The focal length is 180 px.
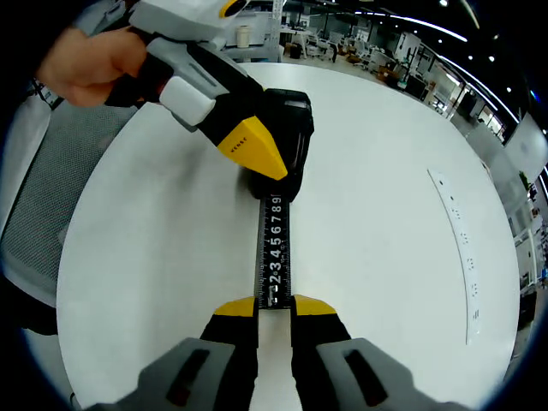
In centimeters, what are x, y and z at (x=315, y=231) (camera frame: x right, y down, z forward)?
(3.4, 1.7, 15.9)

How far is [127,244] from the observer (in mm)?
135

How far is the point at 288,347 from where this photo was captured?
11.0cm

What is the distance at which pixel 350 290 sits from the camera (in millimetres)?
135

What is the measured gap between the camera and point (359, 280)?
139 mm

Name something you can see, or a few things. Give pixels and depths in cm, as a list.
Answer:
- case (287, 120): 11.6 cm
- thin blade (274, 248): 12.8 cm

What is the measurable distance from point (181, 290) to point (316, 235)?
125mm

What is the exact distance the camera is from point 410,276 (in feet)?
0.464

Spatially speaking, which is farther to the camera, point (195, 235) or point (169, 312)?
point (195, 235)

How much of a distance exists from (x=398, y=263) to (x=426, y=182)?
0.164 m

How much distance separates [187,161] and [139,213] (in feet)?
0.271

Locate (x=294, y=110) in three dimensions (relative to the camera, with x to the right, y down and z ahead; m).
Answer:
(0.012, -0.072, 0.115)

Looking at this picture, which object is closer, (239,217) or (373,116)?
(239,217)

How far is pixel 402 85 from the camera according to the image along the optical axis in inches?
111.55

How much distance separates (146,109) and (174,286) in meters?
0.368

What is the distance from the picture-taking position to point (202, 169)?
0.608ft

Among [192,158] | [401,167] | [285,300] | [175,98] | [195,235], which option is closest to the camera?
[175,98]

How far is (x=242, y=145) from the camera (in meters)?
0.100
